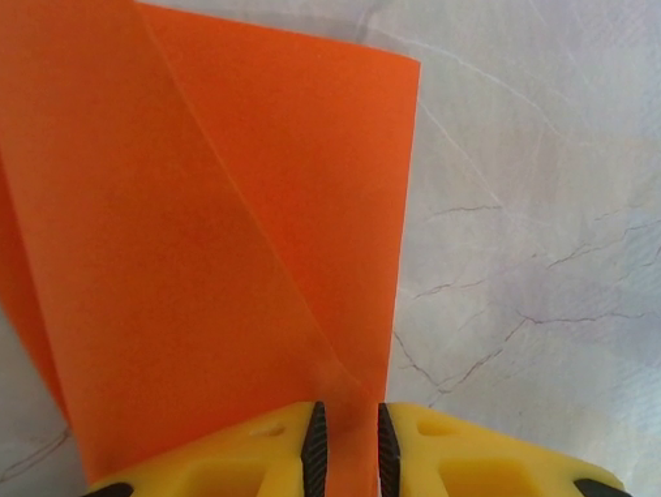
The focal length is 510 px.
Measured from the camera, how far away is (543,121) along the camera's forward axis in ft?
0.41

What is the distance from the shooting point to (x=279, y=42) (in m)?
0.07

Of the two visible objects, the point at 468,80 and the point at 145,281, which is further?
the point at 468,80

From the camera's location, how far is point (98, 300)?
0.220 ft

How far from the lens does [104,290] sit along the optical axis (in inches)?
2.64

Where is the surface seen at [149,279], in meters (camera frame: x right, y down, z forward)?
(-0.025, 0.004, 0.070)

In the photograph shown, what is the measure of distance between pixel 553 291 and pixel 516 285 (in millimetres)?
21

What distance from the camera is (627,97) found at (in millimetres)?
151

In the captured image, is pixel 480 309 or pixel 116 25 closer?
pixel 116 25

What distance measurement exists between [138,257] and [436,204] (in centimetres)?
6.1

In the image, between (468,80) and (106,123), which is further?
(468,80)

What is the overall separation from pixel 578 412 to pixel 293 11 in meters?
0.16

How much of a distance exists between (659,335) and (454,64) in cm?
17.7

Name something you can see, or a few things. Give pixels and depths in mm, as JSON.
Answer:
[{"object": "folded orange paper", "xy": [197, 247], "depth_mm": 73}]

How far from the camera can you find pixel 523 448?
0.234 ft

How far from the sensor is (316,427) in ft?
0.27

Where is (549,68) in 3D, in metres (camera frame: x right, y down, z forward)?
(0.054, -0.044, 0.122)

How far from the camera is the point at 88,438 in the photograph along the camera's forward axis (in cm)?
7.0
